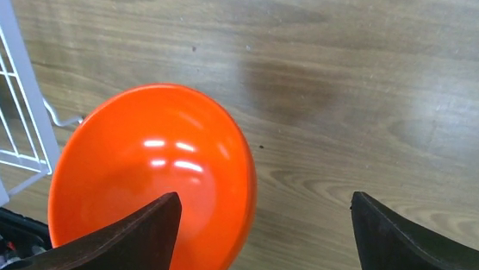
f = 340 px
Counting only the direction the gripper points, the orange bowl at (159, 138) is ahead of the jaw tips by 2.1 in.
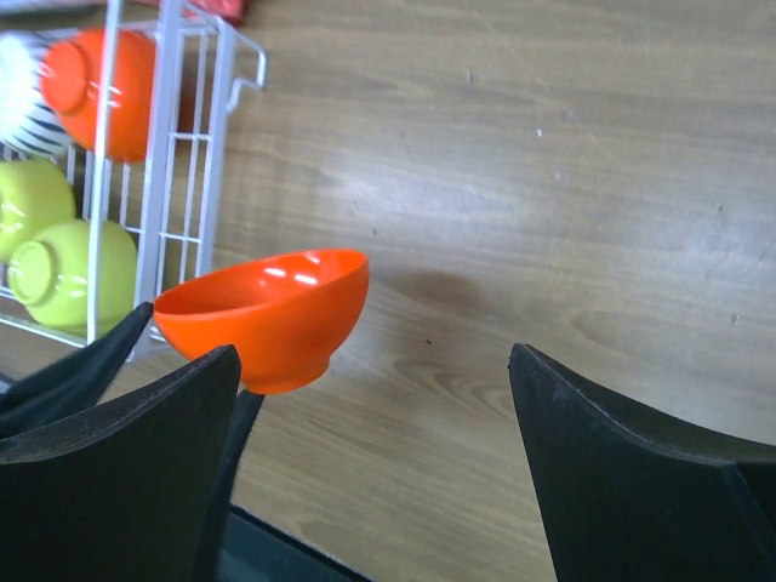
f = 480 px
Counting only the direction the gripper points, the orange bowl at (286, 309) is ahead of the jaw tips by 1.7 in.
